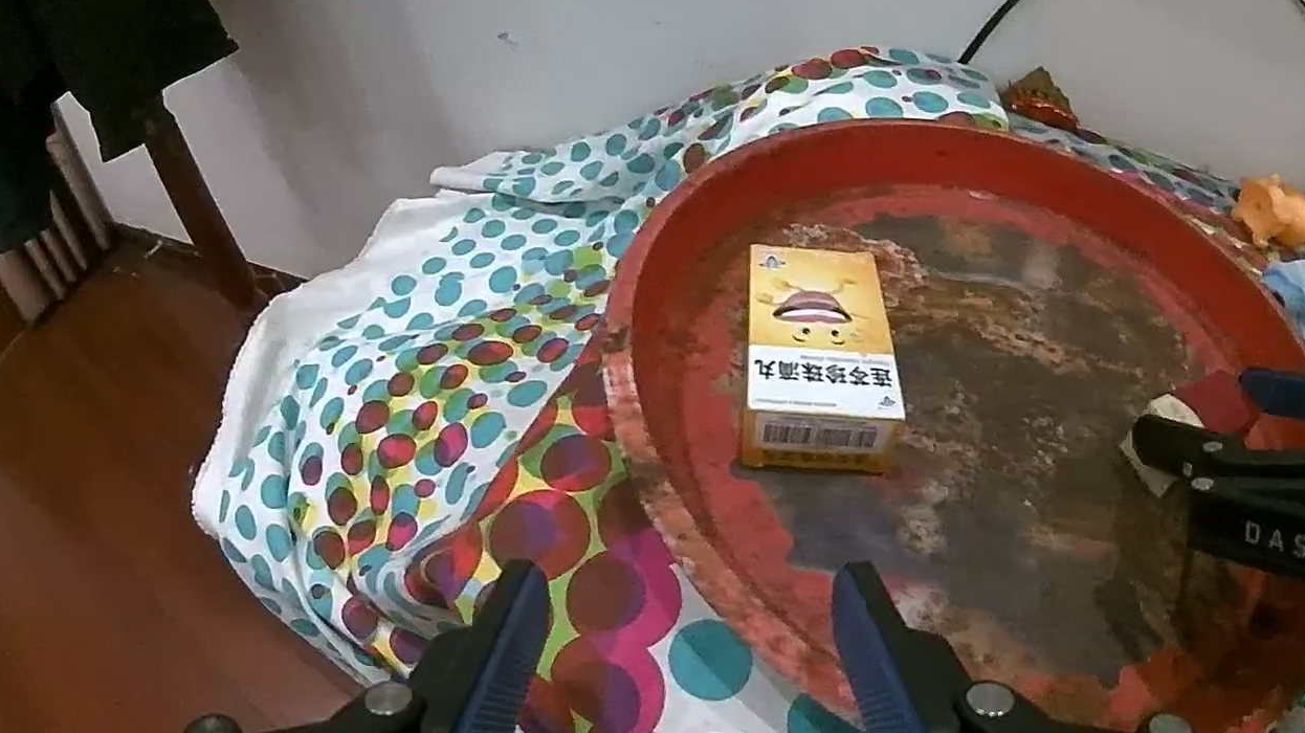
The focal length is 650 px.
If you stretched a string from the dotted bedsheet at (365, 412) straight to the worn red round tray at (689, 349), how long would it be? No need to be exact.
About 24 cm.

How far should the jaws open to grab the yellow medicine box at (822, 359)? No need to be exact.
About 5 cm.

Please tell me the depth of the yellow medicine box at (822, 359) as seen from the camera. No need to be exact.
About 21 cm.

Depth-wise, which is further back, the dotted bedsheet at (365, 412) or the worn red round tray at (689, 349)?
The dotted bedsheet.

